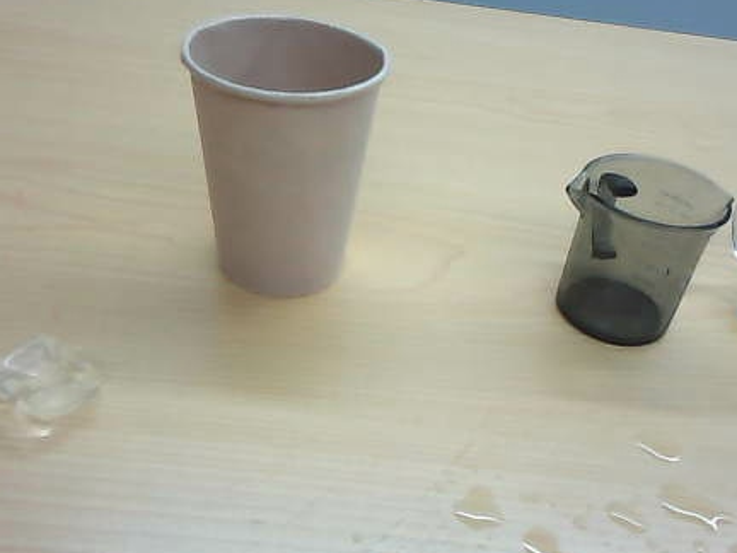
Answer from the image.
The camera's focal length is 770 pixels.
1. Can you tell how far point (353, 277) is from the camera (centimeters)? Tell me briefly.
Looks like 33.9 centimetres.
2. Find the distance between point (249, 362) and the camera. Measure in centimeters. Tell me briefly.
Around 29.0 centimetres.
3. Does point (635, 72) or point (75, 372) sit farther from the camera? Tell me briefly.
That would be point (635, 72).
